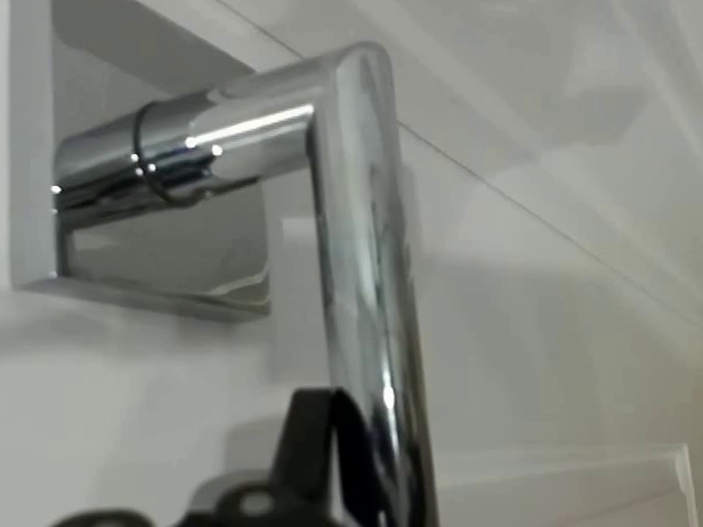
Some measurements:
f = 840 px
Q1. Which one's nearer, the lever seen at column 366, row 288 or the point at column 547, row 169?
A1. The lever seen at column 366, row 288.

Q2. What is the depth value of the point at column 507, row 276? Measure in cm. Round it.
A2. Around 43 cm.

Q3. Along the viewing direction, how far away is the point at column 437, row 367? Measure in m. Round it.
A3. Around 0.34 m.

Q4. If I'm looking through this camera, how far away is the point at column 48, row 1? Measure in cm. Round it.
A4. Around 18 cm.

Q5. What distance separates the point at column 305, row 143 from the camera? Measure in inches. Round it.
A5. Around 7 in.

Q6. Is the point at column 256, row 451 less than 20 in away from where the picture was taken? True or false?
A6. True.

